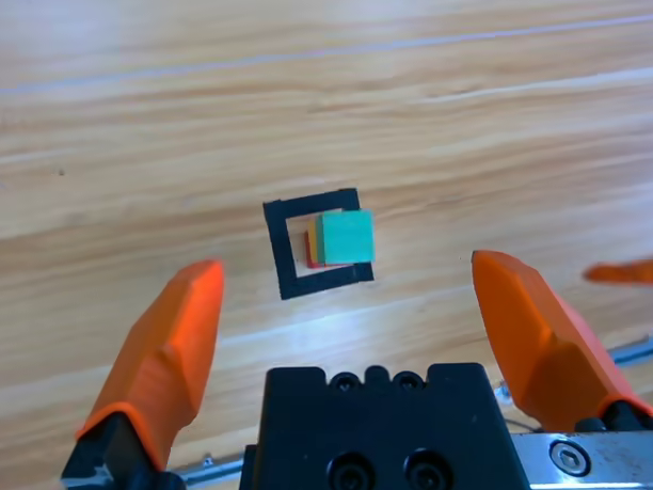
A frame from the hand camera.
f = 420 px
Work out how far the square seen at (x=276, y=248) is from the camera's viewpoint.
about 438 millimeters
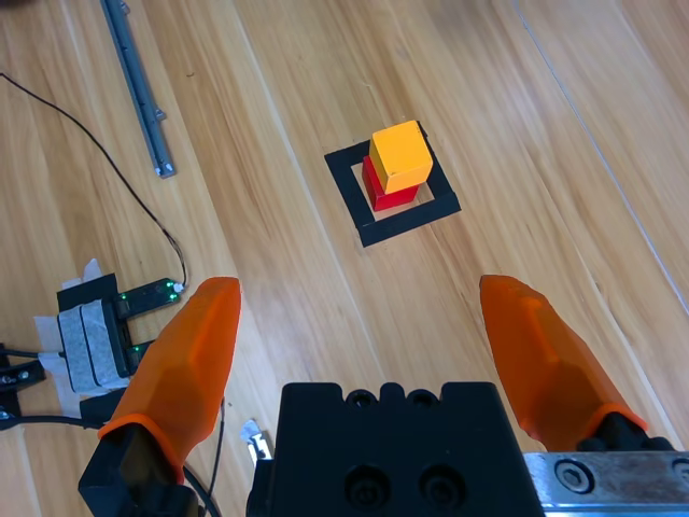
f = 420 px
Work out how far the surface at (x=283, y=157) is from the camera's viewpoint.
about 419 millimeters
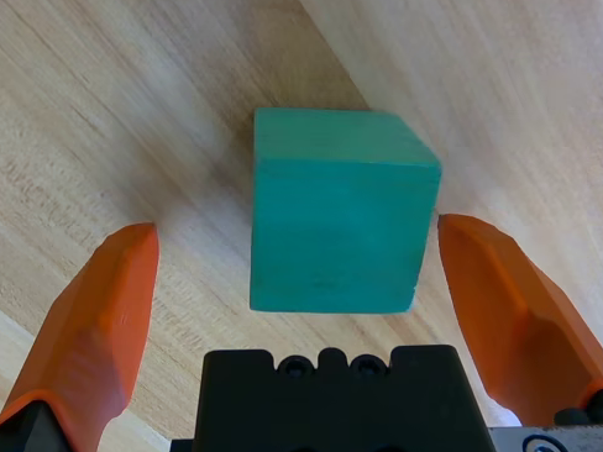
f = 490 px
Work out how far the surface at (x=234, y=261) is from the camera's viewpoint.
about 160 millimeters
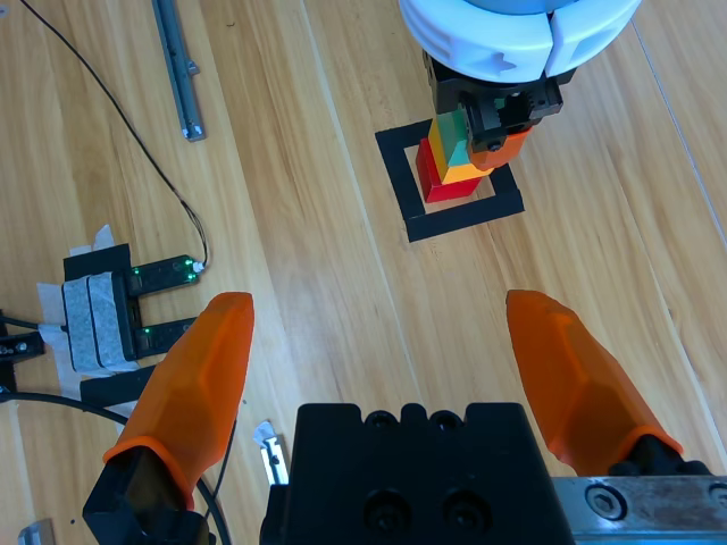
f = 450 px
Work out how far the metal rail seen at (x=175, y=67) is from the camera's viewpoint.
about 382 millimeters
